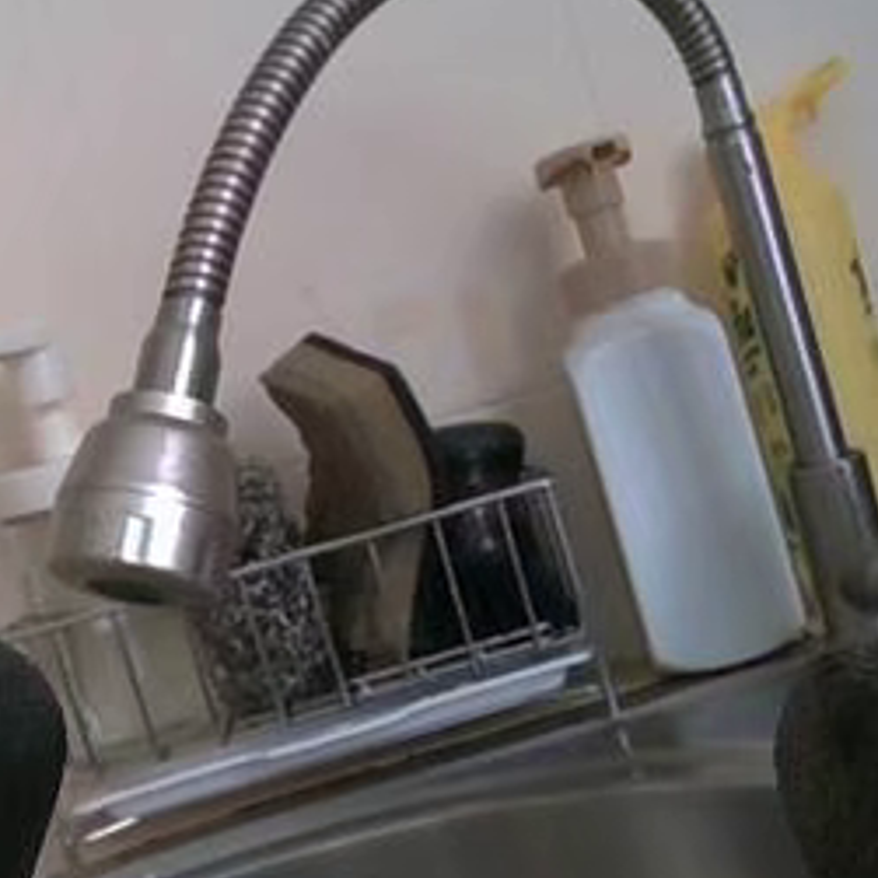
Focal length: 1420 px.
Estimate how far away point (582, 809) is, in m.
0.437
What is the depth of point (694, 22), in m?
0.414
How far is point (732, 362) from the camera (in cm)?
47.5
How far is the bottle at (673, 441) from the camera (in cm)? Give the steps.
Physical size ≈ 18.5 cm
Edges: (588, 145), (737, 663)
Size in pixels = sqrt((737 - 588)^2 + (663 - 145)^2) = 539 px
Depth = focal length * physical size / size in pixels = 1420 * 18.5 / 539 = 48.7 cm
